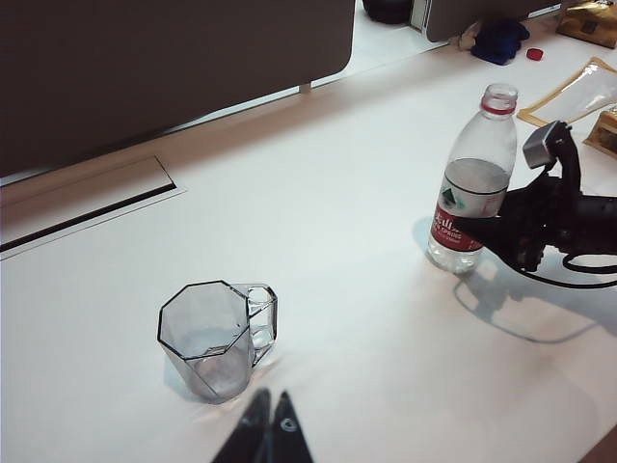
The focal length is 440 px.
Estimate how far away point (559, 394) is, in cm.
44.6
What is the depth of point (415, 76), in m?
0.921
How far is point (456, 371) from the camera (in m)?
0.462
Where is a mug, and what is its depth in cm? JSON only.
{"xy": [217, 325], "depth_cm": 45.8}
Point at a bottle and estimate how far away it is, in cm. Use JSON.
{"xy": [483, 154], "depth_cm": 42.4}
